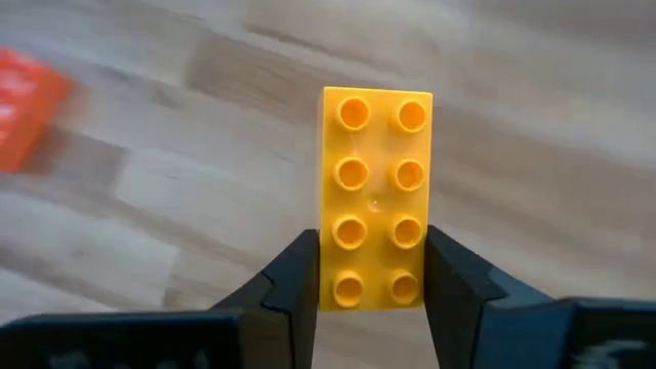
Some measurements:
If a bug swapped left and right in a detector, which object would it wrongly call the right one, the small yellow block at (376, 119) or the red-orange block at (35, 87)?
Answer: the red-orange block
If my eyes are on the small yellow block at (376, 119) and I'm where the camera is, should I glance right or left to spot the red-orange block at (35, 87)?
Answer: left
